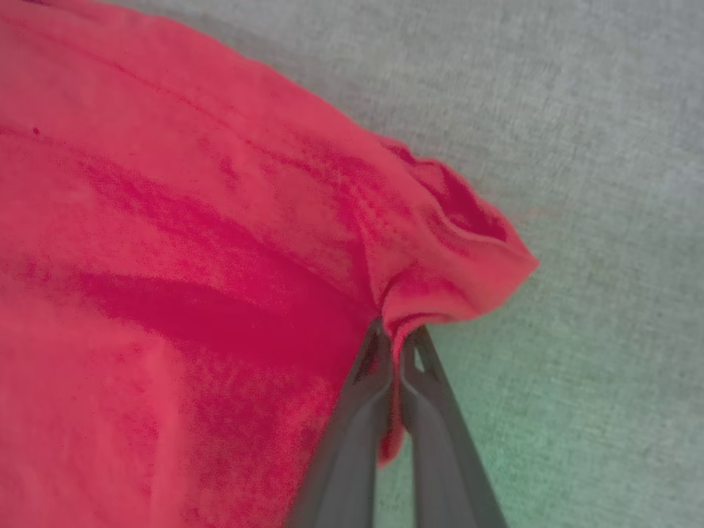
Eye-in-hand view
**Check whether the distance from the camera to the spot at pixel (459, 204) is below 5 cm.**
No

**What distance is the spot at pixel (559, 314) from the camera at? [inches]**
4.3 in

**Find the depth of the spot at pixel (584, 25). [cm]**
11.0 cm

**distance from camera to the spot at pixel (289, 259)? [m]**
0.112 m

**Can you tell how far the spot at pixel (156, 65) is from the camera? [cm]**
11.6 cm

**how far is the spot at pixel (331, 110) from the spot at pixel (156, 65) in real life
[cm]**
5.8 cm

